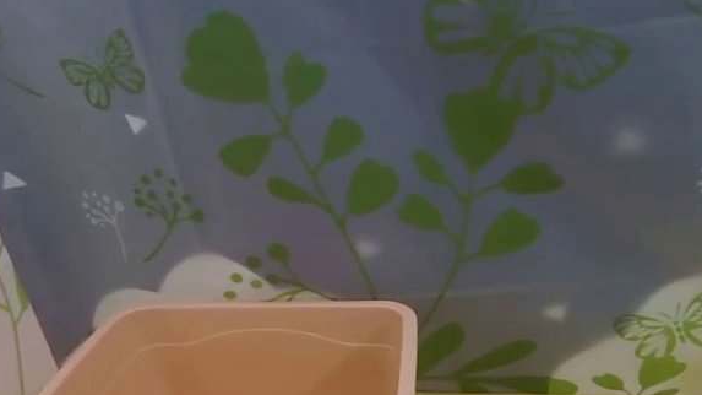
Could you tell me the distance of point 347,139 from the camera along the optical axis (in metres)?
0.586

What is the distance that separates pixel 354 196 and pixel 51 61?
0.316 metres

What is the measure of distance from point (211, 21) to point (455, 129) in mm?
234

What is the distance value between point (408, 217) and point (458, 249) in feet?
0.205

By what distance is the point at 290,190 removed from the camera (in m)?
0.598

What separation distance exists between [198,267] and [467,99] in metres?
0.339

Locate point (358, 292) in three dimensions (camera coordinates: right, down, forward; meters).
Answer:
(0.008, 0.111, 0.648)

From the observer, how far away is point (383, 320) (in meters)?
0.603

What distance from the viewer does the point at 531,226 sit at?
599 millimetres

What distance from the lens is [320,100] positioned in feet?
1.879

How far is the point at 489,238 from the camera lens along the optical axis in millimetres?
612

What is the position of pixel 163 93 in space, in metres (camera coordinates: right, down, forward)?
(-0.173, -0.104, 0.588)

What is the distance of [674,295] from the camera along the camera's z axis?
2.016ft

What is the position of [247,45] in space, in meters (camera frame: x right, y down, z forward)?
(-0.089, -0.143, 0.558)

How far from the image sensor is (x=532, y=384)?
68.3 centimetres

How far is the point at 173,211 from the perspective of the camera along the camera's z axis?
2.093 feet
